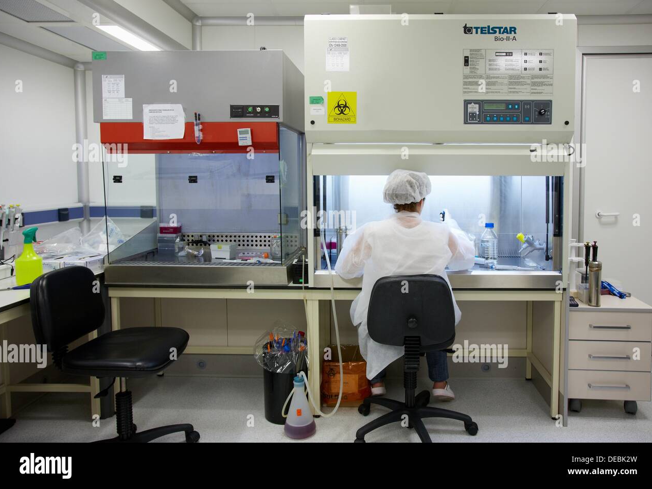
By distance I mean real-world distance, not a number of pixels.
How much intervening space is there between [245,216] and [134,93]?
2.77 feet

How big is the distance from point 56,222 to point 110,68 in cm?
181

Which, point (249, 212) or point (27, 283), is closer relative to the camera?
point (27, 283)

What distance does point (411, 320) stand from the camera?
6.39 feet

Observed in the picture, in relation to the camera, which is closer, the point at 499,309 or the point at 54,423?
the point at 54,423

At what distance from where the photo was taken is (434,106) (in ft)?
7.37

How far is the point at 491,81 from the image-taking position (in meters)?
2.24

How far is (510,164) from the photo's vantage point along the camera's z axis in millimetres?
2279

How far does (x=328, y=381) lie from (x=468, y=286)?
2.87ft

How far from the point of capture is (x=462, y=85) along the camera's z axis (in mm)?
2239

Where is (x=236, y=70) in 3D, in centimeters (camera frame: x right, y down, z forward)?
(-44, -85, 237)

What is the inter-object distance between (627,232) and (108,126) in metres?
3.28

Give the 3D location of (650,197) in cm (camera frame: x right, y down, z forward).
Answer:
(218, -31, 324)

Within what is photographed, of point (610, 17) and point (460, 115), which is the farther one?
point (610, 17)

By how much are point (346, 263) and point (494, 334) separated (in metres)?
1.17

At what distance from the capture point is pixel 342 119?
2261 mm

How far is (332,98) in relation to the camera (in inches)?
88.7

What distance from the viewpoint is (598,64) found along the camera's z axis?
319cm

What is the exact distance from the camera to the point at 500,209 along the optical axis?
2.62 metres

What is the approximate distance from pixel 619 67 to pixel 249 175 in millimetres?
2559
